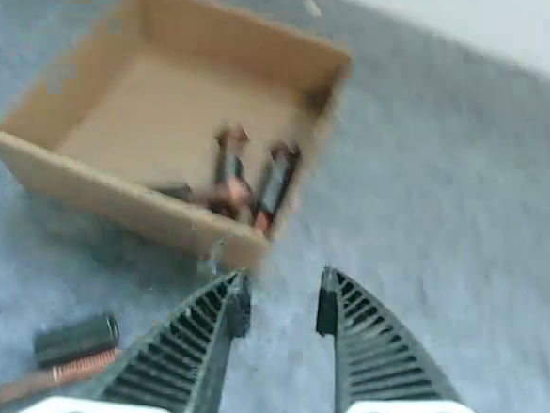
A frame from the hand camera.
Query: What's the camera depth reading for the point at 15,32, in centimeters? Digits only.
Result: 30.7
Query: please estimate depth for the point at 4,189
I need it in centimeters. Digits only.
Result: 24.8
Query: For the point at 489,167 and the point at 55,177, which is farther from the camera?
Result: point at 489,167
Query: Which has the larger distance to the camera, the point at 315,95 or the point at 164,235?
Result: point at 315,95
